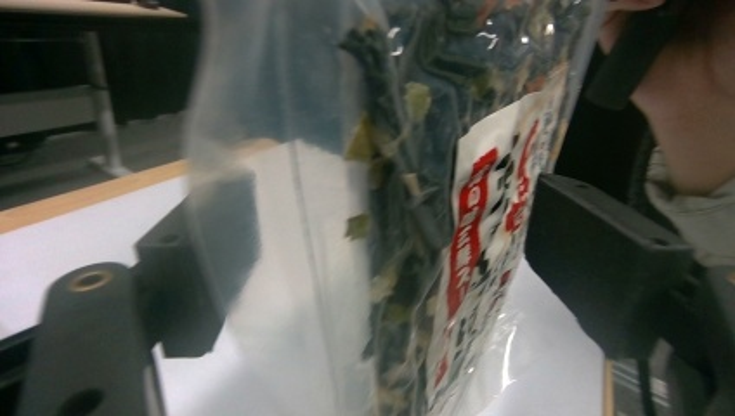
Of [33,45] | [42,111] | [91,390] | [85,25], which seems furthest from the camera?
[33,45]

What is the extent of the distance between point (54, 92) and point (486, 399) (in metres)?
1.772

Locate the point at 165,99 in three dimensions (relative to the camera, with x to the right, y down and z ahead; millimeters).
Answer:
(-1163, -624, 2166)

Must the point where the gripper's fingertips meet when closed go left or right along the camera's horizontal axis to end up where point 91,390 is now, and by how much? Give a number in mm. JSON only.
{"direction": "left", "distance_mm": 43}

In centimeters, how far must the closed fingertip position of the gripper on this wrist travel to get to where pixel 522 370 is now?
25.8

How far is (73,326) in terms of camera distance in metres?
0.053

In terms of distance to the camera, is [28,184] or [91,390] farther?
[28,184]

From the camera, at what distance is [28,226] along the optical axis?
354 mm

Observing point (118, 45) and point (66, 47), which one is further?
point (118, 45)

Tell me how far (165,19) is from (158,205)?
0.922m

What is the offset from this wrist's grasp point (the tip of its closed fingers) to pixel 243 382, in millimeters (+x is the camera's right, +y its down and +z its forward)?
(-95, 113, 144)

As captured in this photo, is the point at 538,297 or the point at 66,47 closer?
the point at 538,297

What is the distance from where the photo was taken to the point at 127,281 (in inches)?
2.51

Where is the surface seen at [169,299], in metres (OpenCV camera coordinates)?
(-0.038, 0.018, 0.072)

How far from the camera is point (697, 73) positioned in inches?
8.15

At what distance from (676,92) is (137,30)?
1226 mm

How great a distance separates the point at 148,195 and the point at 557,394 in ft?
1.489

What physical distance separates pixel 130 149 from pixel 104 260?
1789mm

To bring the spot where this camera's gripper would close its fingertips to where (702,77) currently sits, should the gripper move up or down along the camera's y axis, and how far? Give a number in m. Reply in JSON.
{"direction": "up", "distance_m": 0.079}

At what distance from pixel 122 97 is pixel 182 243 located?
2.343 meters

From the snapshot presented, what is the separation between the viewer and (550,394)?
288 millimetres

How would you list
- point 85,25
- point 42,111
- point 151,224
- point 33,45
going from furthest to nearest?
point 33,45 → point 42,111 → point 85,25 → point 151,224

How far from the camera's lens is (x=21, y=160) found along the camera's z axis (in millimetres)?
1615

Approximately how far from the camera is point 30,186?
1464 mm

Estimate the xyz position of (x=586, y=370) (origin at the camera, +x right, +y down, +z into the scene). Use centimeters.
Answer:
(18.6, 13.7, 31.3)

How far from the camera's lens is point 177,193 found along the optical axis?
1.461 feet

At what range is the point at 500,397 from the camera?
0.278 m
